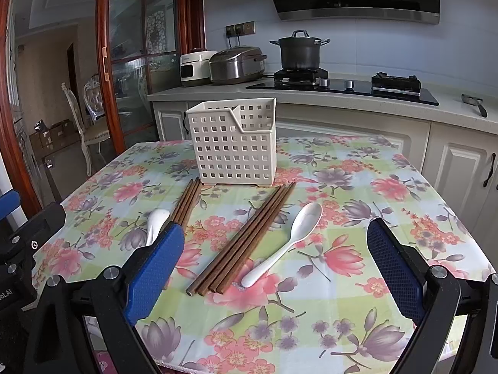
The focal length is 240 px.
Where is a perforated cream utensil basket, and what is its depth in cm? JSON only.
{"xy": [233, 134], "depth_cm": 39.1}
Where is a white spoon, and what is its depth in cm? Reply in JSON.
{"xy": [308, 217], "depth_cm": 33.2}
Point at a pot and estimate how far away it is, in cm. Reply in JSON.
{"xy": [299, 51], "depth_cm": 99.2}
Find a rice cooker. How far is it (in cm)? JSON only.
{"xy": [195, 63], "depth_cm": 132.9}
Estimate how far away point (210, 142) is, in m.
0.402
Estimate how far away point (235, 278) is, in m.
0.248
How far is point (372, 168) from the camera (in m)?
0.479
